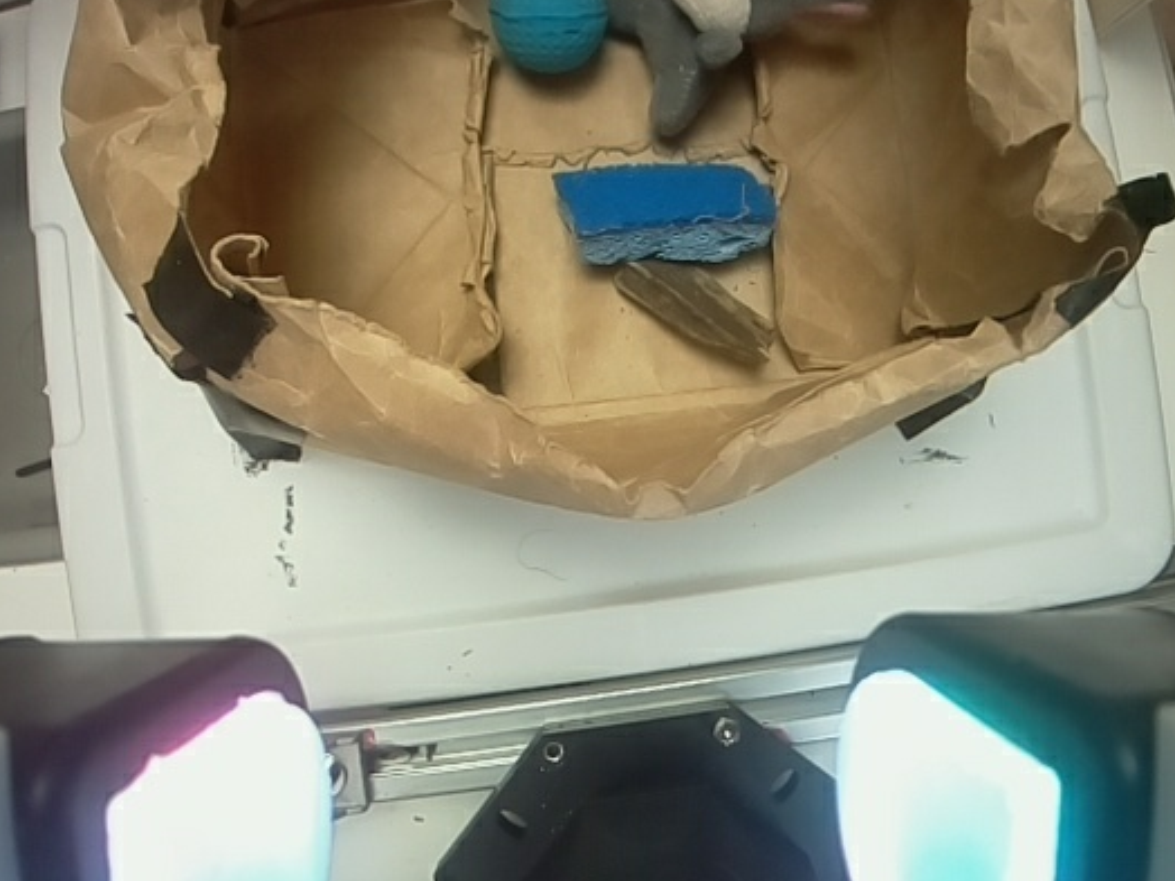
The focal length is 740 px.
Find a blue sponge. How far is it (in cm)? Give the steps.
Location: (664, 211)
Opposite edges: (564, 216), (775, 211)
Span in the image = sqrt((775 - 564)^2 + (216 - 211)^2) = 211 px
True span: about 7.0 cm
Depth = focal length * true span / span in the image = 740 * 7.0 / 211 = 24.5 cm
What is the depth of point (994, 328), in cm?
14.4
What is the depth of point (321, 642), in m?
0.266
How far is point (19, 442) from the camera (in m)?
0.325
